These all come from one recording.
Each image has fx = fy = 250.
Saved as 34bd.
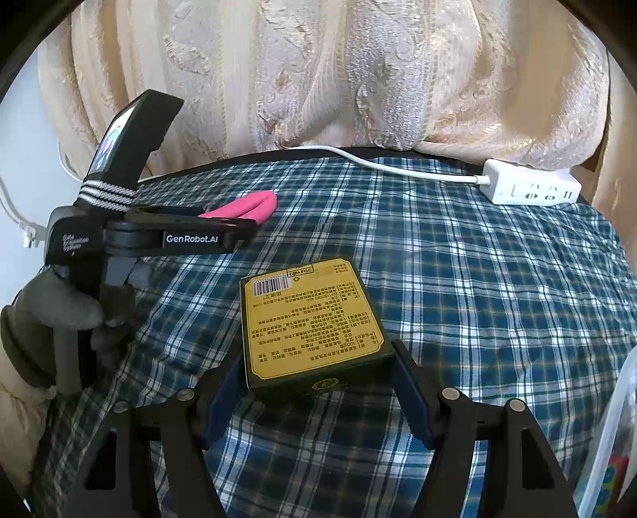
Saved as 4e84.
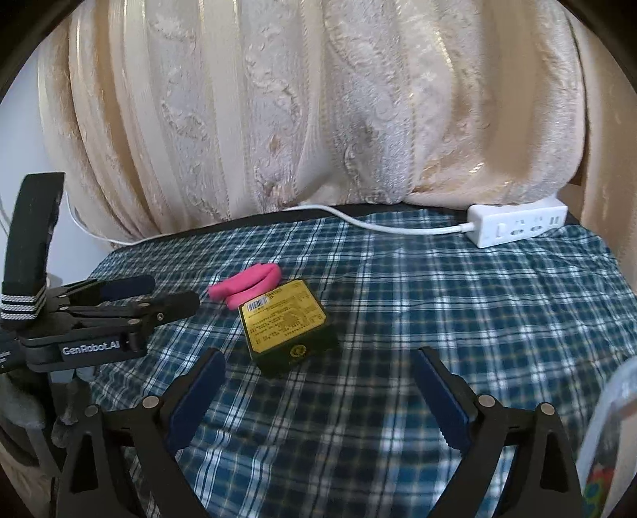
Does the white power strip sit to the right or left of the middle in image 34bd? right
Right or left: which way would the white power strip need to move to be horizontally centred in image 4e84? left
